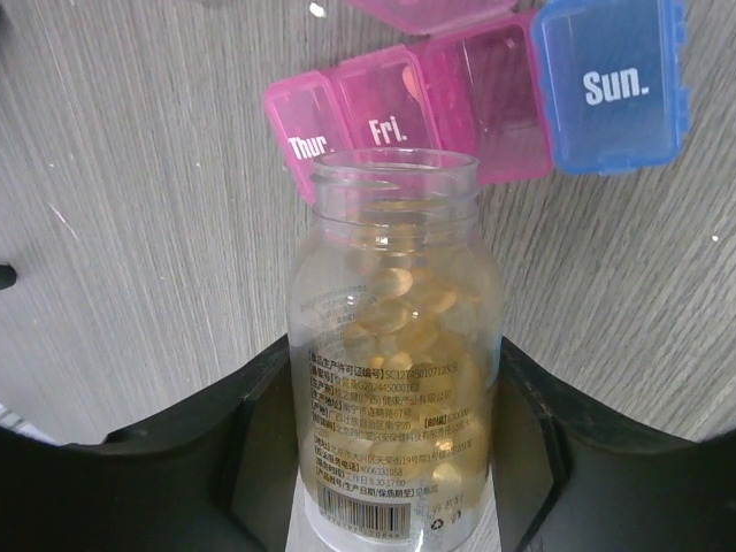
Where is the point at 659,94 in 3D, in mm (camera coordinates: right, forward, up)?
(61, 100, 38)

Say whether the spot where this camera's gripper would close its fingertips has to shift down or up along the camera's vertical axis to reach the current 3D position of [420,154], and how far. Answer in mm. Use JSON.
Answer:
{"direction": "up", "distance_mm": 42}

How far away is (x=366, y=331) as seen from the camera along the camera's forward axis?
3.77 inches

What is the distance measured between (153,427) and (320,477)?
4.6 cm

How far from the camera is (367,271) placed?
0.095m

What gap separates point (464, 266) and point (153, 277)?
9.78 inches

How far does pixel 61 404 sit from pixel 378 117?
55.9 centimetres

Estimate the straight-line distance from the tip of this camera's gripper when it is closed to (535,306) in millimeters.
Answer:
58

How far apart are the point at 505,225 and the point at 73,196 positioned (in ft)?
0.831

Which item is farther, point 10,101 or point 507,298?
point 10,101

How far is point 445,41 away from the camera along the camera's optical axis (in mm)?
120

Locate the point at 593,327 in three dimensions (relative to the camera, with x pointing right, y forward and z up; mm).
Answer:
(78, 165, -18)

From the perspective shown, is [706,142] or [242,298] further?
[242,298]

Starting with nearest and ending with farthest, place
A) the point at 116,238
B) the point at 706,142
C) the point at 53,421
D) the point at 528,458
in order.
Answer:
1. the point at 528,458
2. the point at 706,142
3. the point at 116,238
4. the point at 53,421

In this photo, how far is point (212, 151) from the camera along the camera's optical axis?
0.704ft

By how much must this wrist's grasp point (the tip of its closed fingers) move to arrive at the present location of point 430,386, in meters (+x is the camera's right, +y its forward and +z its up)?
(0.005, -0.051, -0.003)

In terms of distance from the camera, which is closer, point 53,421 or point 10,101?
point 10,101

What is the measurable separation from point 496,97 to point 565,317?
81mm

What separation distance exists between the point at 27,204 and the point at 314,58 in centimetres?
25.9

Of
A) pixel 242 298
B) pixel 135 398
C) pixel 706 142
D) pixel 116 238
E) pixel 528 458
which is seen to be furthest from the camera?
pixel 135 398

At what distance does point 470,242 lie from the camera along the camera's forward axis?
0.101m

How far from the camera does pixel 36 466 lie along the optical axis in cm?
4.2

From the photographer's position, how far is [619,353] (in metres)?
0.165

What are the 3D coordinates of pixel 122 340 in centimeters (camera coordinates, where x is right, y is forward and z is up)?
(-17.9, 37.4, -4.7)

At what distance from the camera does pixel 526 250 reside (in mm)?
162

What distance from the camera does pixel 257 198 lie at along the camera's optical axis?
0.216 meters

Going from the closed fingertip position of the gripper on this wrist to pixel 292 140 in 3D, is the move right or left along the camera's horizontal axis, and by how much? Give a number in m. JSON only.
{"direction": "left", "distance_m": 0.031}
